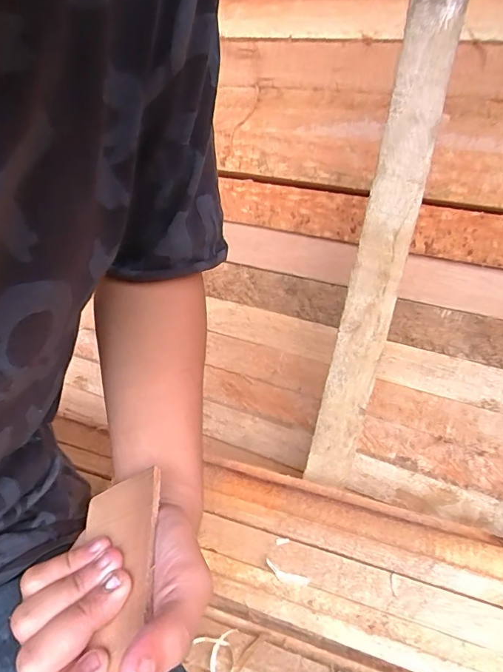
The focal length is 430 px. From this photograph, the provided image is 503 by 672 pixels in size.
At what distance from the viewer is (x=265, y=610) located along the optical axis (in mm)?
390

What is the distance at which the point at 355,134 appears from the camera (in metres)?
0.551

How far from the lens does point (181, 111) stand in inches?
9.69

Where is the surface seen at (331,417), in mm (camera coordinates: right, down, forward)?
(88, 90, 476)

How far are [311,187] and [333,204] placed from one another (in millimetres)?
39

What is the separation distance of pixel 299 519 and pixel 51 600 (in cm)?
26.3

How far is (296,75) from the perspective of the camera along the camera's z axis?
0.566 metres

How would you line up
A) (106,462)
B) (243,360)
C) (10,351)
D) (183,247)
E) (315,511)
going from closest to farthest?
(10,351) → (183,247) → (315,511) → (106,462) → (243,360)

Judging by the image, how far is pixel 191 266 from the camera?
0.310m

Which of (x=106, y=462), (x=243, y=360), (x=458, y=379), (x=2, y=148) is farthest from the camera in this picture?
(x=243, y=360)

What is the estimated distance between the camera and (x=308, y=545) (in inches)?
15.53

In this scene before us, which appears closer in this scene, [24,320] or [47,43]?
[47,43]

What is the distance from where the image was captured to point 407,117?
1.333ft

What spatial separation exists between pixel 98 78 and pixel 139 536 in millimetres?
214

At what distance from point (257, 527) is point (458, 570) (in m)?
0.179

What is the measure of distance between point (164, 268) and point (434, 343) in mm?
362

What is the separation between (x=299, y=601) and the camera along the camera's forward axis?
1.216 ft

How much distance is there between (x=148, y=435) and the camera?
0.271 meters

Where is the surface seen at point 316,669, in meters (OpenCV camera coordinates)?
(0.054, 0.278, 0.349)

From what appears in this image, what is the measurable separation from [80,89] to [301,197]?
0.413 metres

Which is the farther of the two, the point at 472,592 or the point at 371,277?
the point at 371,277

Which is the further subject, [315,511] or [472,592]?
[315,511]

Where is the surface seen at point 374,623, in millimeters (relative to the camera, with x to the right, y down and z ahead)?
(103, 241, 354)
